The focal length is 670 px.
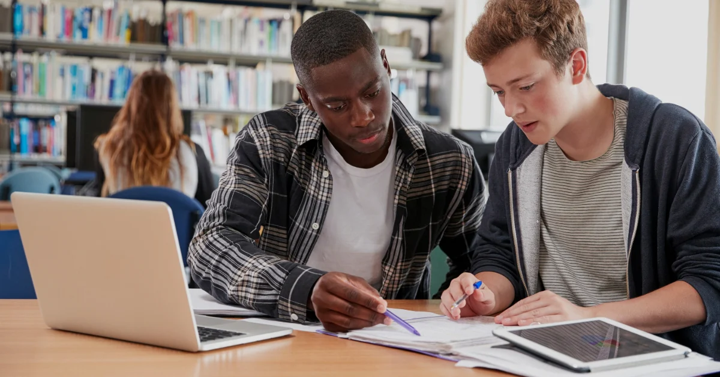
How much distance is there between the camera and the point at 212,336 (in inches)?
37.5

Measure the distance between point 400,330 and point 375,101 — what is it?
1.85ft

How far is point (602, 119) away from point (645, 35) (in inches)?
93.7

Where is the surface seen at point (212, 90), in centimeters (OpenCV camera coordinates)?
(-115, -76, 525)

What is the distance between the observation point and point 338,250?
160 cm

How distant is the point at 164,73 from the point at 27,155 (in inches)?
94.3

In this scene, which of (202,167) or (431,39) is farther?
(431,39)

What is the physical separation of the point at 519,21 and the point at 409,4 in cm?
467

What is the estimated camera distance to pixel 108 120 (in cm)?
404

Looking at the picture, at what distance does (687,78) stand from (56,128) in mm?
4378

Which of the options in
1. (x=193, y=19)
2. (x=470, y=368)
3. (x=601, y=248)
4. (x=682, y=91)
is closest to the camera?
(x=470, y=368)

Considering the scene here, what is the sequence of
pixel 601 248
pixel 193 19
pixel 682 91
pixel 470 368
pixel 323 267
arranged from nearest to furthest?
pixel 470 368 → pixel 601 248 → pixel 323 267 → pixel 682 91 → pixel 193 19

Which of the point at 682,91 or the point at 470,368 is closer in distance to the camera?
the point at 470,368

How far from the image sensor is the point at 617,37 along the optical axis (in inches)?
143

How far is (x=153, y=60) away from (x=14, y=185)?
1692mm

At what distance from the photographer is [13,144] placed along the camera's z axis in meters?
5.12

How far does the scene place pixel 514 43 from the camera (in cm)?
127

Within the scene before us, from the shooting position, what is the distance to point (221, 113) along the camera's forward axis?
5.44 meters

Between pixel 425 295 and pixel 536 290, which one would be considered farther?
pixel 425 295

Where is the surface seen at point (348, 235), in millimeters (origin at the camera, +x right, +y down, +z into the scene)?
(-26, 110, 1592)

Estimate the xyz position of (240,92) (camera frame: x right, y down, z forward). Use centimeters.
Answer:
(-94, -75, 529)

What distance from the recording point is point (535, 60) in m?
1.27

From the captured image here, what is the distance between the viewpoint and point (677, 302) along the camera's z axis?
43.7 inches
